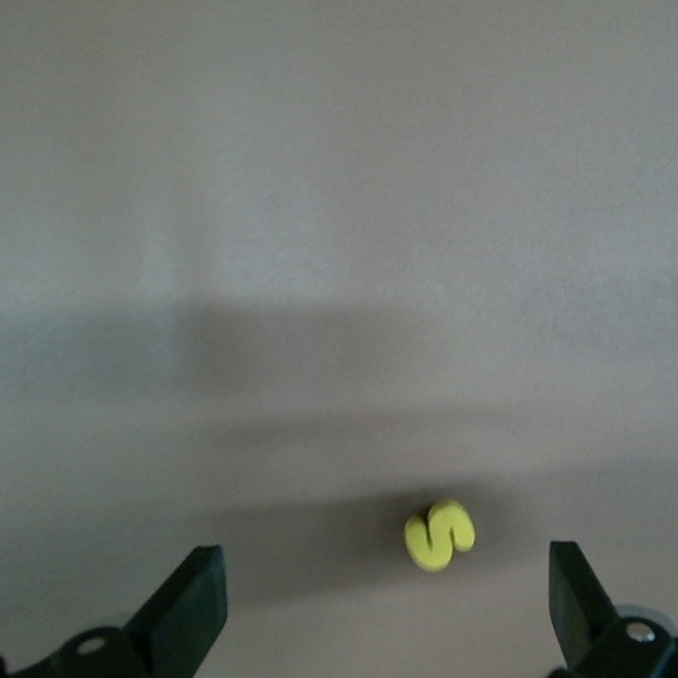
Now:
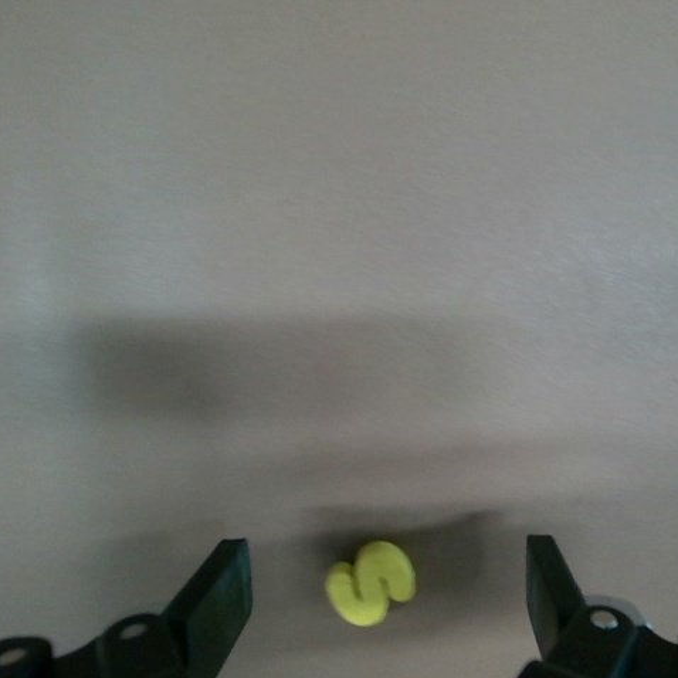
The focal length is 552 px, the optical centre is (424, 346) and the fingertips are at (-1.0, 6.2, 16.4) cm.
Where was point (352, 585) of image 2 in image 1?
[425, 535]
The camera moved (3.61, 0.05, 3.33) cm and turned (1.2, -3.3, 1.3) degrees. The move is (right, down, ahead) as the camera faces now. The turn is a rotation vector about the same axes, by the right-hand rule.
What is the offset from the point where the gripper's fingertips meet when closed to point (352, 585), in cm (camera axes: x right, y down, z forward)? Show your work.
In image 1: (425, 535)
Lens distortion: small
With the camera's turn undone = (425, 535) rotated by (-1.2, 3.3, -1.3) degrees = (461, 548)
Shift in x = 461 - 352 = 109 px
Pixels from centre = 461 - 424 = 37 px
Depth = (focal length * move right - pixels from centre * move ahead) / shift = (552 * 3.61 - 37 * 3.33) / 109 = (1992.72 - 123.21) / 109 = 1869.51 / 109 = 17.2 cm
Right of the camera = (x - centre x) * depth / focal length = (352 - 424) * 17.2 / 552 = -2.2 cm
Down from the camera = (y - centre y) * depth / focal length = (585 - 346) * 17.2 / 552 = 7.4 cm
Offset = (right, down, depth) - fingertips = (-2.2, 7.4, 17.2) - (-1.0, 6.2, 16.4) = (-1.2, 1.2, 0.8) cm
Is that point where the fingertips would close? maybe
